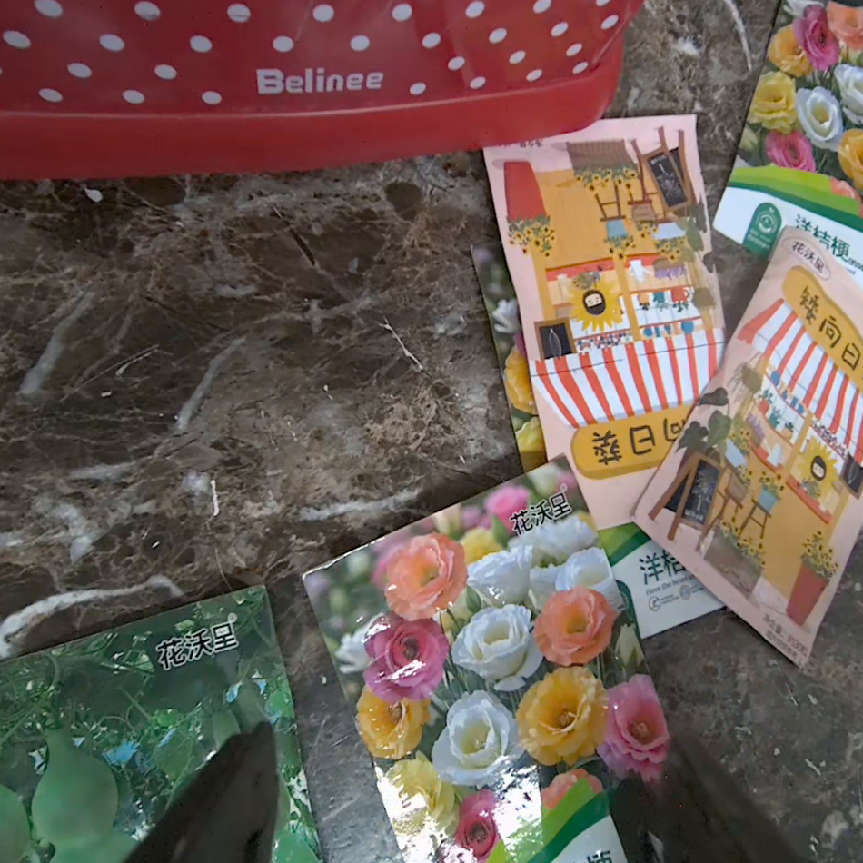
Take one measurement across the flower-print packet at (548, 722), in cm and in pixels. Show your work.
Actual size: about 11.5 cm
Opposite edges: (378, 784), (652, 685)
Apparent size = sqrt((652 - 378)^2 + (784 - 685)^2) = 291 px
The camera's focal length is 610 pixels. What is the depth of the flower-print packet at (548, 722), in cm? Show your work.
Distance = focal length * actual size / apparent size = 610 * 11.5 / 291 = 24.1 cm
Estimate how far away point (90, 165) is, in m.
0.216
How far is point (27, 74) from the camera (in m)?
0.182
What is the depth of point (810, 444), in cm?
29.8
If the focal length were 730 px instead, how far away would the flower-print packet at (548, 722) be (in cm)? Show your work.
Distance = focal length * actual size / apparent size = 730 * 11.5 / 291 = 28.8 cm
